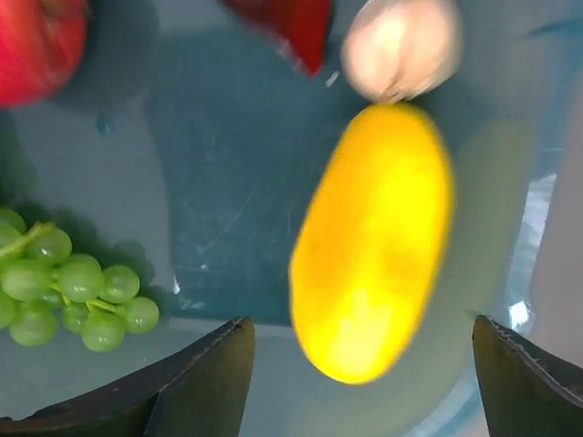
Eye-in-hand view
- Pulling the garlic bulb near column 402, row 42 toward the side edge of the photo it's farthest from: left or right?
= left
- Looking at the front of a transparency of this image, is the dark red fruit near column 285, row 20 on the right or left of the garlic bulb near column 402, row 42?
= left
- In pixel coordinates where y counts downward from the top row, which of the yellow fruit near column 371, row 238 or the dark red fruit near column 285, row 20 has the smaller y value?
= the dark red fruit
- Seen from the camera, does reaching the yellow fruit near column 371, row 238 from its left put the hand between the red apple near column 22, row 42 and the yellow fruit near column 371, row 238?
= yes
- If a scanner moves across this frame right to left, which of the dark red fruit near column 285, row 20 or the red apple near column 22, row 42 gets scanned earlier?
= the dark red fruit
